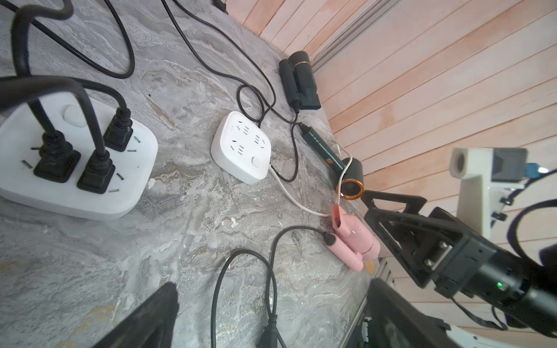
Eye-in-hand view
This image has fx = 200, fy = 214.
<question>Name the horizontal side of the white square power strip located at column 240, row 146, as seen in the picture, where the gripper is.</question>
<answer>Right</answer>
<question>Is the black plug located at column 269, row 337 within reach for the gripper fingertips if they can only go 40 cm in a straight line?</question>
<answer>Yes</answer>
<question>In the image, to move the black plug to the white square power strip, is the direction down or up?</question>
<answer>Up</answer>
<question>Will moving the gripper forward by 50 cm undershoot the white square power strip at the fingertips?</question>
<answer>No</answer>
